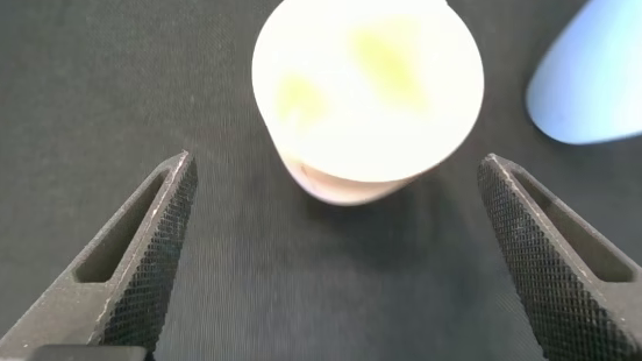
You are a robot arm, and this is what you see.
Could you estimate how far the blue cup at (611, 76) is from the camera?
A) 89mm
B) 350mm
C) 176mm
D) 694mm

C

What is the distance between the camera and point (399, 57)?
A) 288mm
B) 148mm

B

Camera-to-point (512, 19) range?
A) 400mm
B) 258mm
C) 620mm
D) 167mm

B

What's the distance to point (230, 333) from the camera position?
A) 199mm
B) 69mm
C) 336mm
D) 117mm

A

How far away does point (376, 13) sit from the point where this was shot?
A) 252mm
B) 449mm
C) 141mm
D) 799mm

C

